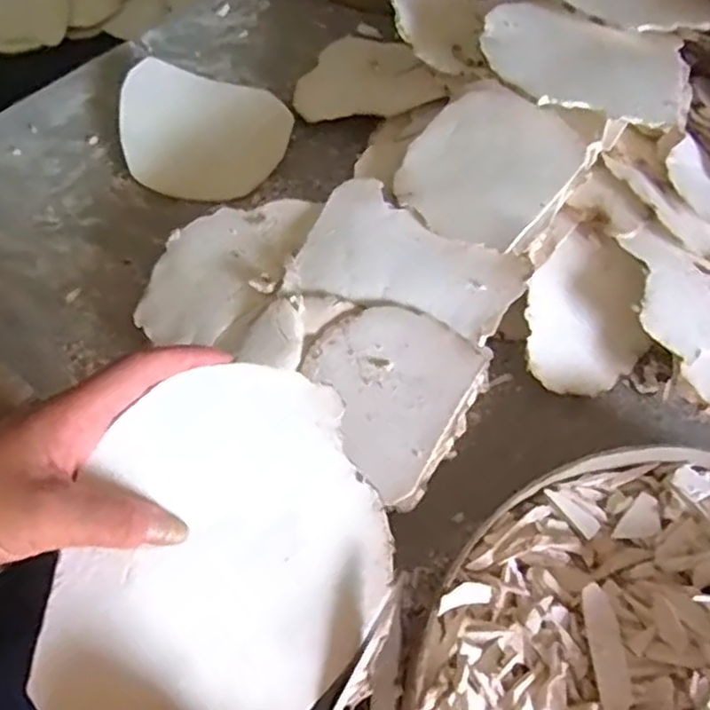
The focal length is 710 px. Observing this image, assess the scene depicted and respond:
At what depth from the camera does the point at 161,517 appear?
295 mm

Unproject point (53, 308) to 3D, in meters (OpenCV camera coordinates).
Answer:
(-0.201, -0.031, 0.471)

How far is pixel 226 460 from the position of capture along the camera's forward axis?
0.321 metres

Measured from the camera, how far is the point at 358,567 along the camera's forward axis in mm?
318

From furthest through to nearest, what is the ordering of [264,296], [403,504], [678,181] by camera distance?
[678,181], [264,296], [403,504]

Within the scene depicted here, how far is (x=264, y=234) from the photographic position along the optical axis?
1.480 feet

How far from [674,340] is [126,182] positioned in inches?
15.61

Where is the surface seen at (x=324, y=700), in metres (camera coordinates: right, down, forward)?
(-0.013, 0.145, 0.295)

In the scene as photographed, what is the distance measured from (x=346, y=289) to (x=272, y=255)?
0.184 feet

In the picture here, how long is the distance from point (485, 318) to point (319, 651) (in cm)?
20.8

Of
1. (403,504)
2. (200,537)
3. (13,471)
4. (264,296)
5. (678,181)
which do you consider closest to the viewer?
(13,471)

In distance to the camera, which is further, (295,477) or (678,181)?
(678,181)

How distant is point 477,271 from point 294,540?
0.199 metres

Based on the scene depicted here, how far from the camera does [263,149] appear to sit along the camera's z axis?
548mm

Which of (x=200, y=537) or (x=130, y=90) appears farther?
(x=130, y=90)

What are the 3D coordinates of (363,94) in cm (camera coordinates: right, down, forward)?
(0.7, -20.7, 56.2)

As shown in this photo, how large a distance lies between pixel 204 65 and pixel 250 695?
0.498 metres

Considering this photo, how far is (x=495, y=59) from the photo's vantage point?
1.556 ft

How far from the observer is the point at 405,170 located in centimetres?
45.4

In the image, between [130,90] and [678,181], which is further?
[130,90]

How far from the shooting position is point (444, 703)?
326mm

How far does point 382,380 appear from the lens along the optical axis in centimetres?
39.8

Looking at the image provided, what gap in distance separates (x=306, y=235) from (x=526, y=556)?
0.228 metres
